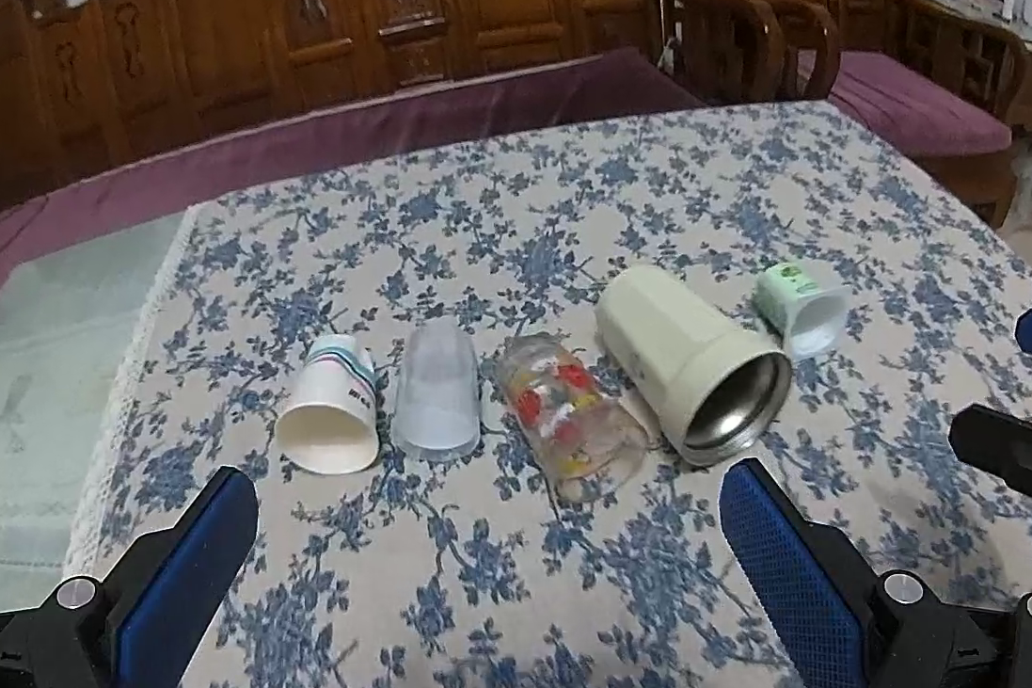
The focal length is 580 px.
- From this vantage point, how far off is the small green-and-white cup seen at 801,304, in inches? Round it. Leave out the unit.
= 15
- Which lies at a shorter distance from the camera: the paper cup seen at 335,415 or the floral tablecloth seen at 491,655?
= floral tablecloth
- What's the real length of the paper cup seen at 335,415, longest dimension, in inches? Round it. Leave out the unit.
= 4
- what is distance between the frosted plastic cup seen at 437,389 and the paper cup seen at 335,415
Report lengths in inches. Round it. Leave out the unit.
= 3
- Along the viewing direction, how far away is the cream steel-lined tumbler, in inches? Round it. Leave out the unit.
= 12
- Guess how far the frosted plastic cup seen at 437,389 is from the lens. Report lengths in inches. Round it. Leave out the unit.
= 16
